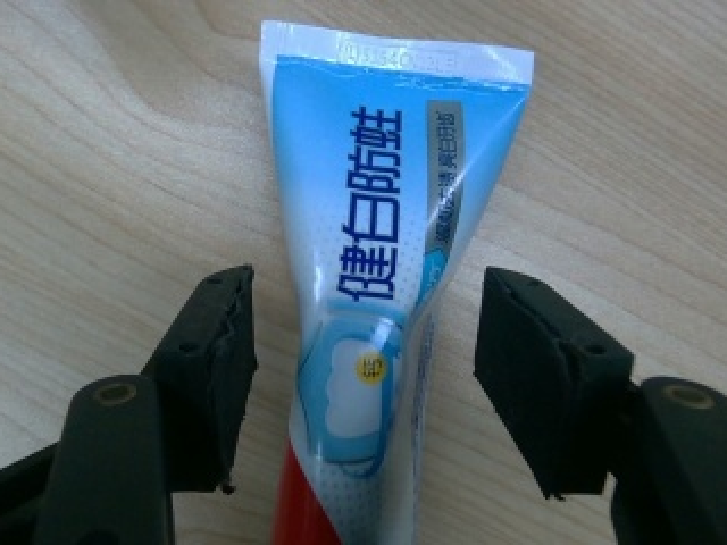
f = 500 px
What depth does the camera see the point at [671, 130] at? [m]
~0.137 m
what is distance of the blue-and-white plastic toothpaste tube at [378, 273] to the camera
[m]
~0.075 m
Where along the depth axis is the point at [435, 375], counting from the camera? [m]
~0.129 m
